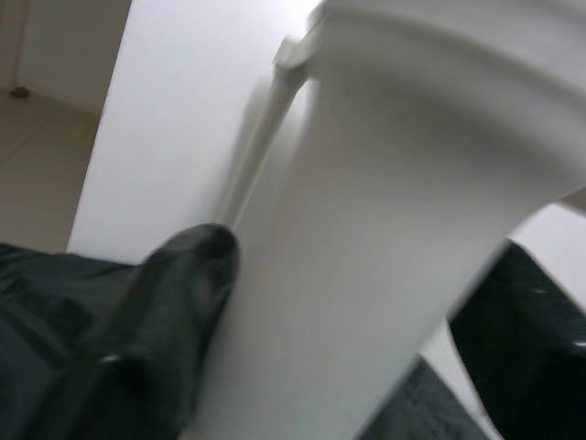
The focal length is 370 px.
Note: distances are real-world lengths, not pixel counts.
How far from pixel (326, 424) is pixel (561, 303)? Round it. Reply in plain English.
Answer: 2 inches
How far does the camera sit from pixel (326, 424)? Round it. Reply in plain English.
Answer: About 3 inches from the camera.
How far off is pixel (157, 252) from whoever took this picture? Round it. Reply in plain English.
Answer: 3 inches.
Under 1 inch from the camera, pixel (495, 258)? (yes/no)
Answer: no
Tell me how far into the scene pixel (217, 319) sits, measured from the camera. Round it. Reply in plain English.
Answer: Maybe 3 inches.
